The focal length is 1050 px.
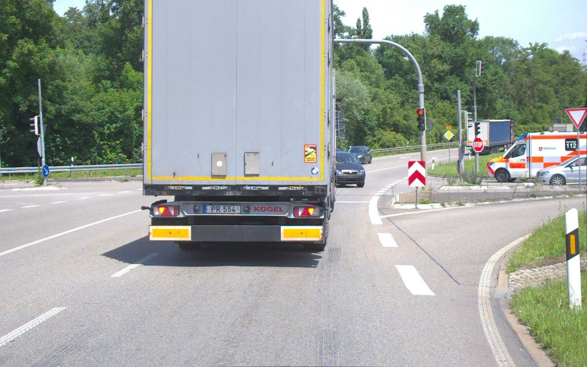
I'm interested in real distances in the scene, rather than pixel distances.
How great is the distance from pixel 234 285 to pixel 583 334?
5049 mm

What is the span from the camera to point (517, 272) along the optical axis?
44.0 ft

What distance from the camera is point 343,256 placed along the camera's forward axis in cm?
1643

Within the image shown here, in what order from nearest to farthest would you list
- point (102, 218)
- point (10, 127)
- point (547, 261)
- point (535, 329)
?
1. point (535, 329)
2. point (547, 261)
3. point (102, 218)
4. point (10, 127)

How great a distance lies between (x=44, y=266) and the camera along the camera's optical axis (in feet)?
47.5

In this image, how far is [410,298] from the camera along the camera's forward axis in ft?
38.0

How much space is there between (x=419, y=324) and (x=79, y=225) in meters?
14.6

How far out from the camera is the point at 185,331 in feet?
30.6

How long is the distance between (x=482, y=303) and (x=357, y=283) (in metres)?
2.01

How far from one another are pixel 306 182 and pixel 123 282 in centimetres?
282

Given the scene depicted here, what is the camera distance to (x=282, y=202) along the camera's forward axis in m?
17.4

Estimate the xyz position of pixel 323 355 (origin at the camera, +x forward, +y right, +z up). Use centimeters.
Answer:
(833, 25, -139)

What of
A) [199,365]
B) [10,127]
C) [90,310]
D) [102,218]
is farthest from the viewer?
[10,127]

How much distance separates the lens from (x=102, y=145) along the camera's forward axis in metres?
70.4

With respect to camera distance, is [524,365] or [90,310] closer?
[524,365]

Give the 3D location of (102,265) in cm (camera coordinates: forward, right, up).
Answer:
(1470, -265, -120)

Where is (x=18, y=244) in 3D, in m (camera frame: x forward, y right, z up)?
(18.00, -4.69, -1.11)

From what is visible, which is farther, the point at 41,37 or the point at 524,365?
the point at 41,37

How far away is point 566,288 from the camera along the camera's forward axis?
11.4m

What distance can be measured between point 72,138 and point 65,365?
62.7 m

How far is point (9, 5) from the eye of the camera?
63869 mm

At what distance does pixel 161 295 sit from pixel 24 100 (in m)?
56.0

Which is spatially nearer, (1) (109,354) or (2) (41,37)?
(1) (109,354)
